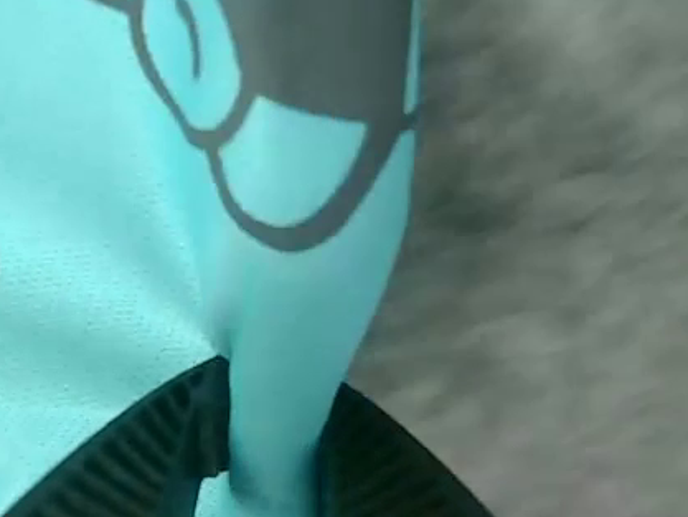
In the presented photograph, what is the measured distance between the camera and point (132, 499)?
0.310ft

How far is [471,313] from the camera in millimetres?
142

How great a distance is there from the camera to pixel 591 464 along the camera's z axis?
0.16 m

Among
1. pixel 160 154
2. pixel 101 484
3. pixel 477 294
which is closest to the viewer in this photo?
pixel 101 484

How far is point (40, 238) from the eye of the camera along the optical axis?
127mm

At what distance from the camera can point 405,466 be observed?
10.4cm

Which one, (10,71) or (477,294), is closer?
(10,71)

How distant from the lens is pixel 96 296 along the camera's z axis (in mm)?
131

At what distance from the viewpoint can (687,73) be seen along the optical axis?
0.401 feet

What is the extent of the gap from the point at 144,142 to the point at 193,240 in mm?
18

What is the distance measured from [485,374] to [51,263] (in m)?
0.09

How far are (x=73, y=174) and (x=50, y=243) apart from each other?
0.01 metres

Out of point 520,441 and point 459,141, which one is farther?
point 520,441

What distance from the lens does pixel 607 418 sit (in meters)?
0.15

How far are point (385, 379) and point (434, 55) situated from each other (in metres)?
0.06

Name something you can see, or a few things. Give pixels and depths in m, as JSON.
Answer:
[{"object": "teal shirt", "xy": [66, 197], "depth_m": 0.124}]

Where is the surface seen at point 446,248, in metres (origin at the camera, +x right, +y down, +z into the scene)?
(0.019, -0.002, 0.136)

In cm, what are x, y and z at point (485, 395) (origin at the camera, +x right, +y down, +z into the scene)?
(2.8, 2.7, 15.0)
